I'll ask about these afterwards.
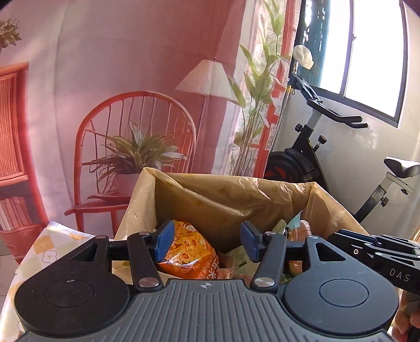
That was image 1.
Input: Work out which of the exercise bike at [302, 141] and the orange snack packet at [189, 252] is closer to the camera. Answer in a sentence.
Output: It looks like the orange snack packet is nearer.
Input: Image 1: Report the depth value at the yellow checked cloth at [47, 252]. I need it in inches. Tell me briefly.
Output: 12.2 in, roughly.
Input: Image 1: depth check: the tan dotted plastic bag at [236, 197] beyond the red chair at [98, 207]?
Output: nope
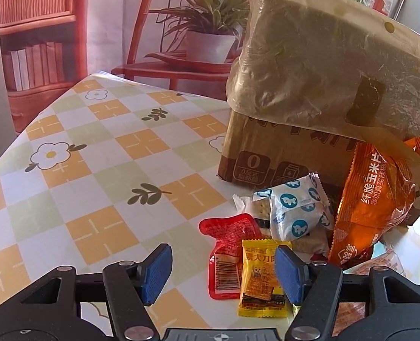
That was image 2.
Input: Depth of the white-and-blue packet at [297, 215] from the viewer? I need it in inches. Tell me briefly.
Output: Estimated at 9.7 in.
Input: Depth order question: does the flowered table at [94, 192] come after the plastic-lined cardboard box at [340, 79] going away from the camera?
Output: yep
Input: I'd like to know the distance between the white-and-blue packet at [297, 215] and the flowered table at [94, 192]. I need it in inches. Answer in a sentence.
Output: I get 8.2 in.
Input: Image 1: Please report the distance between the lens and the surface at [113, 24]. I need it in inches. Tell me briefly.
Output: Around 13.1 in.
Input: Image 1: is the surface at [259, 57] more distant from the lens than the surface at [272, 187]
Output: yep
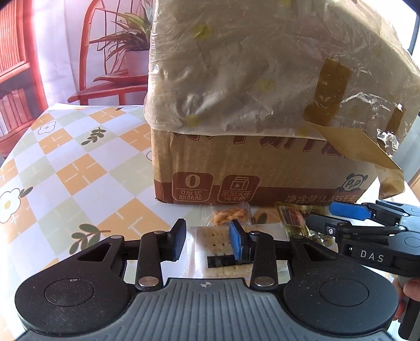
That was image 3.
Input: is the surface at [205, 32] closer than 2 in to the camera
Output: nope
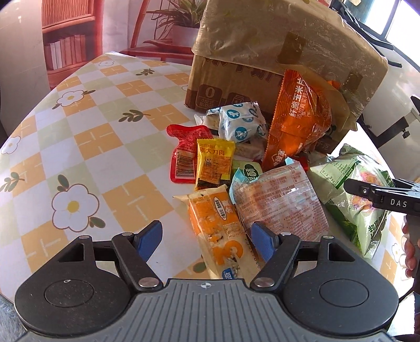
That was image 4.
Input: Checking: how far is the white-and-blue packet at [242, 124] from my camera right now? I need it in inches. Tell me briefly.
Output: Close to 9.1 in.
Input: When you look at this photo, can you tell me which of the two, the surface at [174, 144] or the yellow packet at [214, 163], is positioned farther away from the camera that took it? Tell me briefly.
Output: The surface at [174, 144], I'd say.
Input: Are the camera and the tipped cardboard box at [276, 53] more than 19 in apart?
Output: nope
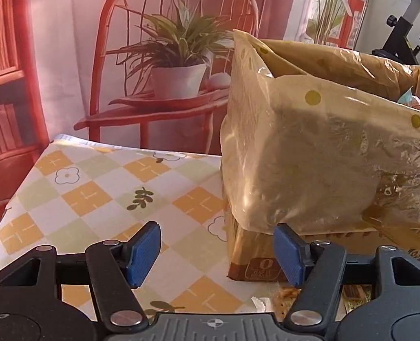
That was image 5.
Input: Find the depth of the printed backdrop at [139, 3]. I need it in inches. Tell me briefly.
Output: Looks like 20.2 in.
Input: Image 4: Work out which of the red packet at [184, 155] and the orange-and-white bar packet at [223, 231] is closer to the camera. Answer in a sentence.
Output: The orange-and-white bar packet is nearer the lens.
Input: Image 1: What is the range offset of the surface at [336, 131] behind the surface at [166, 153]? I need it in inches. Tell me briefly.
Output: Close to 19.7 in.
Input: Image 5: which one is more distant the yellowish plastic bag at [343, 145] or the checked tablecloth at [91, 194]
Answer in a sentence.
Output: The farther one is the checked tablecloth.
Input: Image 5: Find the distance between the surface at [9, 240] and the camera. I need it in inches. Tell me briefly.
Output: About 12.5 in.
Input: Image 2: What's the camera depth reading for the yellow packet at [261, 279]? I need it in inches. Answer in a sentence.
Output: It's roughly 8.6 in from the lens.
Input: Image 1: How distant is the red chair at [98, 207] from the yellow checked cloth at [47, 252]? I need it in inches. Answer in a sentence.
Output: I'd say 10.3 in.
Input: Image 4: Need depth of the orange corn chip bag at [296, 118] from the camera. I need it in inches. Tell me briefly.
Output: Maybe 8.0 in.
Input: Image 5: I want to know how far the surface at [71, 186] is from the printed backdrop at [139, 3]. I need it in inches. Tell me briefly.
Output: approx 14.3 in
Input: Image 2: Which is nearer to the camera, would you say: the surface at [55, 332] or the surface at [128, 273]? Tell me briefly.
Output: The surface at [55, 332].
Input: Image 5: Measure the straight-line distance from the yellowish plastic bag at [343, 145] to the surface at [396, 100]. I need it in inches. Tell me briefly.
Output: Best guess: 10.2 in.
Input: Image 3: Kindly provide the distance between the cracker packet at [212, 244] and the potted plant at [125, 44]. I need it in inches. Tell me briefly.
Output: Estimated: 21.5 in.
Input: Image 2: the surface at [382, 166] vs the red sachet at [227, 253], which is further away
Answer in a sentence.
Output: The red sachet at [227, 253] lies farther out.
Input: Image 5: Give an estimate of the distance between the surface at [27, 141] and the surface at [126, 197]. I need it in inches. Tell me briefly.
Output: About 11.8 in apart.
